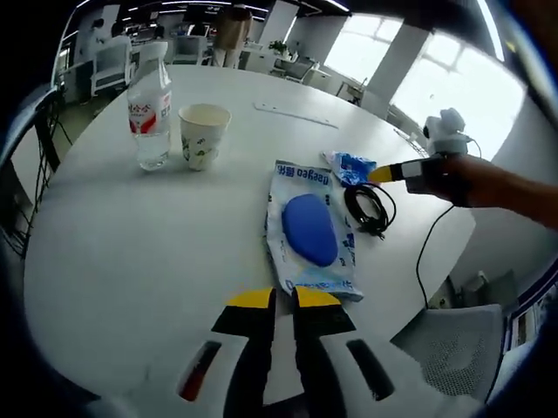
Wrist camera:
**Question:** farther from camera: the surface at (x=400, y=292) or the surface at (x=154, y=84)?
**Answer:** The surface at (x=400, y=292).

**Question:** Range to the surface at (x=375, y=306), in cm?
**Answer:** 20.0 cm.

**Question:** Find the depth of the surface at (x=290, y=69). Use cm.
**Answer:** 215.7 cm.

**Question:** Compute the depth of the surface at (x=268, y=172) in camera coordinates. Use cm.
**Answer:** 29.0 cm.

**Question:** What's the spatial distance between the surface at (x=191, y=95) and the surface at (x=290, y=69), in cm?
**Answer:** 249.4 cm.

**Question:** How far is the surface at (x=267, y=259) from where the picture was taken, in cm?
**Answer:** 19.7 cm.

